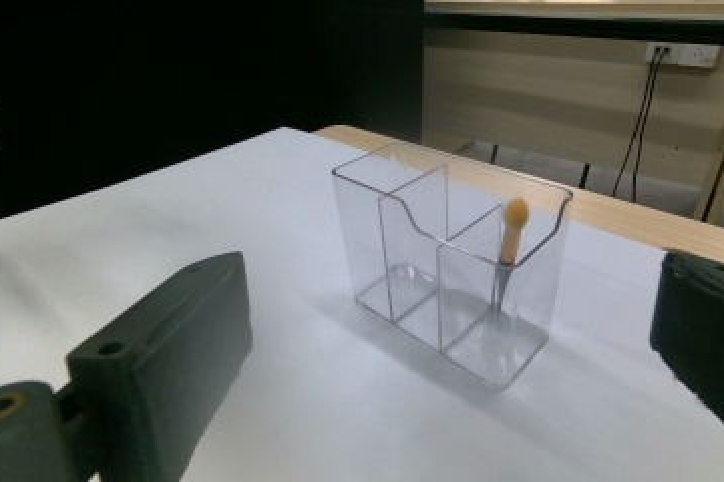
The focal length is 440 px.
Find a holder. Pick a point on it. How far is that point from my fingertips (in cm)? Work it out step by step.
Where the fingertips would meet: pixel (446, 265), depth ≈ 11.2 cm
Holder: pixel (469, 304), depth ≈ 22.3 cm
Ahead = object depth - fingertip depth = 22.3 - 11.2 = 11.1 cm
Right of the fingertips ≈ 2.1 cm
Down from the fingertips ≈ 2.6 cm
Straight-line distance = √(ahead² + right² + down²) = √(11.1² + 2.1² + 2.6²) = 11.6 cm
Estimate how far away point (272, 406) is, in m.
0.241
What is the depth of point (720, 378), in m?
0.065
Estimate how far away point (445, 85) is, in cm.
175.7
